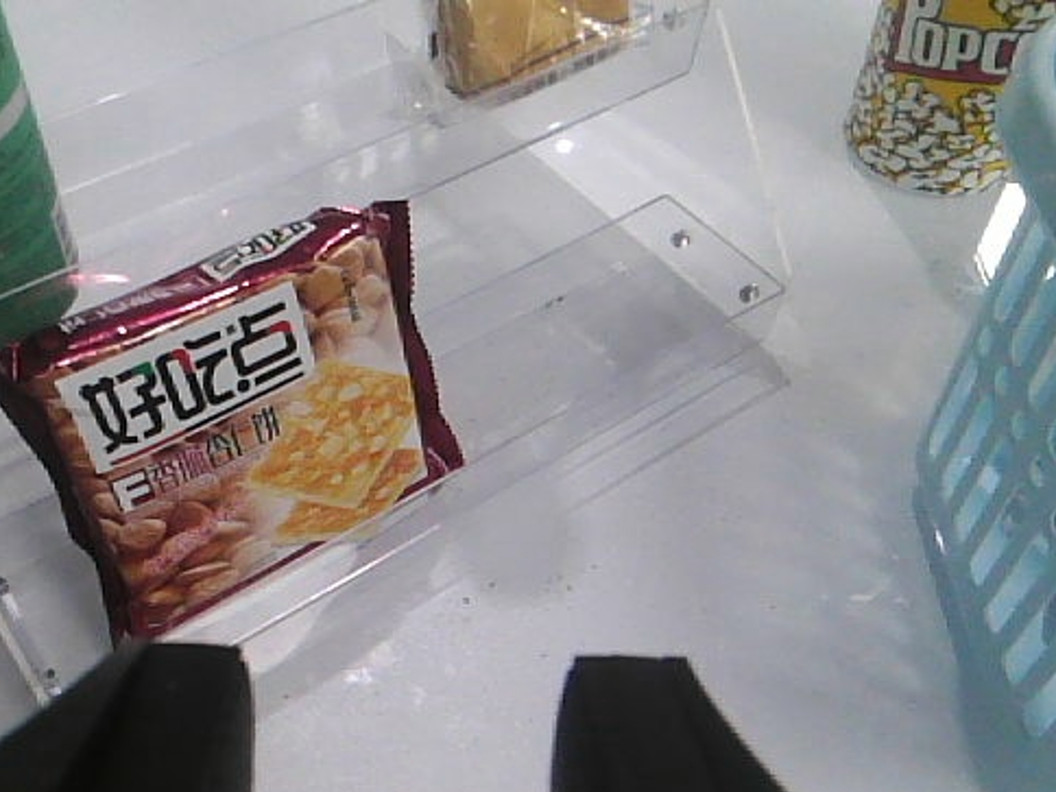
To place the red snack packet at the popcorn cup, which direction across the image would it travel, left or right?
Right.
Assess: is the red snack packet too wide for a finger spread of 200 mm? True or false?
False.
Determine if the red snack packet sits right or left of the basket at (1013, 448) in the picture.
Left.
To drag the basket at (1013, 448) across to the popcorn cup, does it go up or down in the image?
Up.
